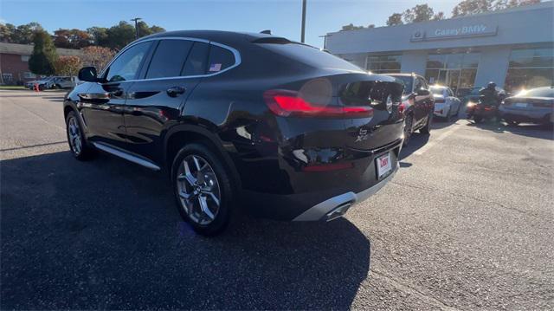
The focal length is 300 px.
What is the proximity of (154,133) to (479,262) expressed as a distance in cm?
311

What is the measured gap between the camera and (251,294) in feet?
6.64

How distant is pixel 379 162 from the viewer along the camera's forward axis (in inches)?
98.0

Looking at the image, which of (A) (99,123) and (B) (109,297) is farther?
(A) (99,123)

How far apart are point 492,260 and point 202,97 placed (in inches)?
107

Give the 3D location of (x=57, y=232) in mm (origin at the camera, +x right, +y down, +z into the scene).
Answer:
(-1927, 677, 2658)

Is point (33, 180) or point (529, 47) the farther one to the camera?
point (529, 47)

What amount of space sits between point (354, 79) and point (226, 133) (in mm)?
1033

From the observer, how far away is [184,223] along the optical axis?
2902mm

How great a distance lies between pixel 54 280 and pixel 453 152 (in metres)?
6.84

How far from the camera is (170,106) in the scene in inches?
108

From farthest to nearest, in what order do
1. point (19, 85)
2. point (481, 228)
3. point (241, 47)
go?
point (19, 85) → point (481, 228) → point (241, 47)

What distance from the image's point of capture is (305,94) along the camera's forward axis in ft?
6.69

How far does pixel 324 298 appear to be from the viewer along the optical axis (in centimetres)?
201

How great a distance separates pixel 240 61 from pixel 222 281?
5.51 ft

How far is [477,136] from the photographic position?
27.7 ft

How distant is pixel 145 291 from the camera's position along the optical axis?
2.01 m

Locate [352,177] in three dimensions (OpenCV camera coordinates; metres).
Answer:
(0.56, 0.16, 2.24)

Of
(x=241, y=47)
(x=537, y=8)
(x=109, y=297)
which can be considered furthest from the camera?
(x=537, y=8)

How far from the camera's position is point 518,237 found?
9.36 ft

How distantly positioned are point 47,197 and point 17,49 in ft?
210

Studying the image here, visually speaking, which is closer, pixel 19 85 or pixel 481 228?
pixel 481 228

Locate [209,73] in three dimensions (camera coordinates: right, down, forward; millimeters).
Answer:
(-583, -706, 2598)
